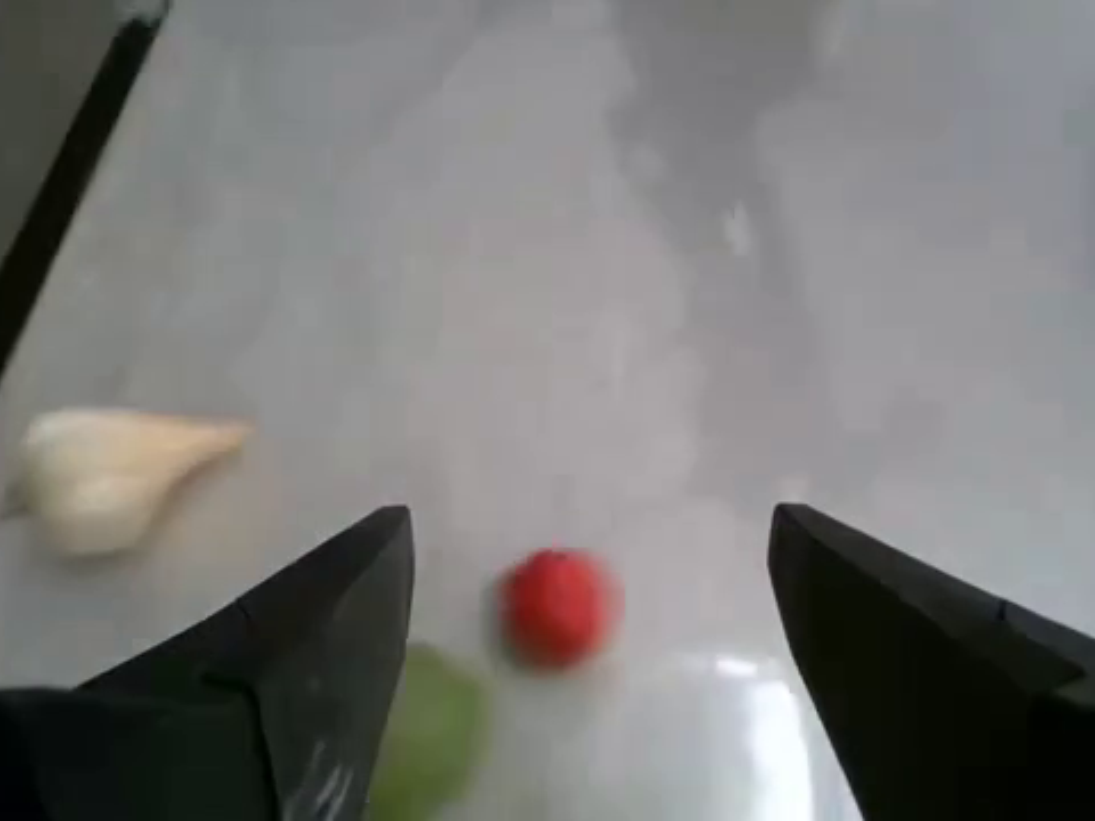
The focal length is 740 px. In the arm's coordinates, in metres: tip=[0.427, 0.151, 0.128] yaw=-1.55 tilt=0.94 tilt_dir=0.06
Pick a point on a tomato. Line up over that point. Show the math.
Tomato: pixel (560, 603)
Spot straight below the gripper: (583, 716)
Offset right in the picture ≈ -0.005 m
Offset up in the picture ≈ 0.024 m
Picture right, in the arm's axes = (cos(yaw), sin(yaw)) = (cos(-1.55), sin(-1.55)) = (0.021, -1.000)
Picture up, in the arm's axes = (-sin(yaw), cos(yaw)) = (1.000, 0.021)
Move = offset right × picture right + offset up × picture up = -0.005 × (0.021, -1.000) + 0.024 × (1.000, 0.021) = (0.024, 0.006) m
New position = tip + move = (0.427, 0.151) + (0.024, 0.006) = (0.451, 0.157) m
Length of the move = √(0.024² + 0.006²) = 0.025 m
Already lined up (within 0.02 m)? 0.025 ≥ 0.02, so no
